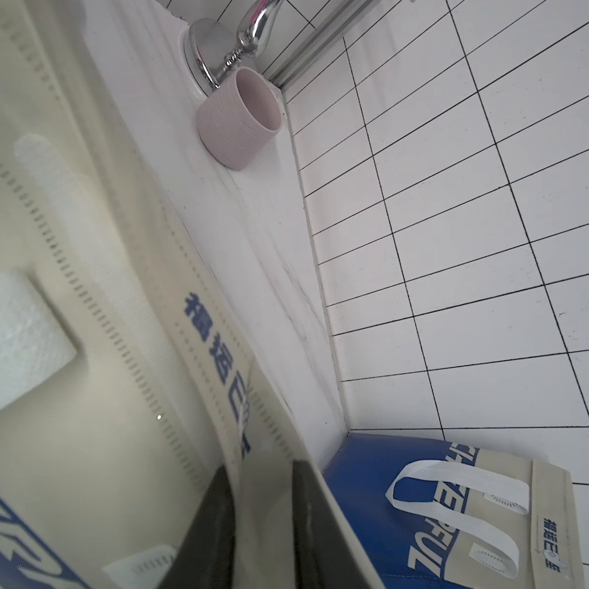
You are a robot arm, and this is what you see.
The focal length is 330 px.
Operator: Which edge of the image, left or right, is the white handle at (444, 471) closer to than the gripper is?
Robot: Right.
Operator: To set a cup down right next to the white handle, which side of the image should it go on, right or left?
Robot: Right.
